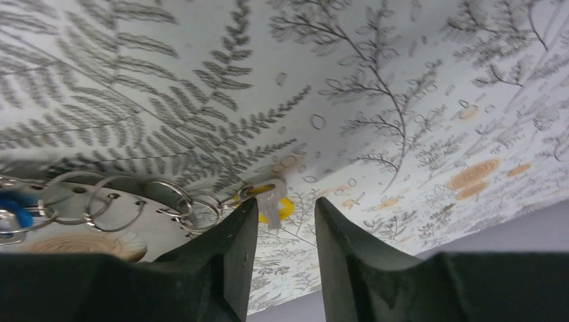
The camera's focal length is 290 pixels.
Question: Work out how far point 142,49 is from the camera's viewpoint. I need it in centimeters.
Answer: 7.6 cm or so.

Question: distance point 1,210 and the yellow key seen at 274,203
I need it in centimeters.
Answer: Around 11.2 cm, point to point.

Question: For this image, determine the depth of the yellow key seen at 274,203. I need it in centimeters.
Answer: About 16.0 cm from the camera.

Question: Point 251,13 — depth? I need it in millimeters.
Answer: Point 251,13 sits about 76 mm away.

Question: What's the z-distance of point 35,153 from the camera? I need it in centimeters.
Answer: Looks like 9.4 cm.

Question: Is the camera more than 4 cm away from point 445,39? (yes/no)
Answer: yes

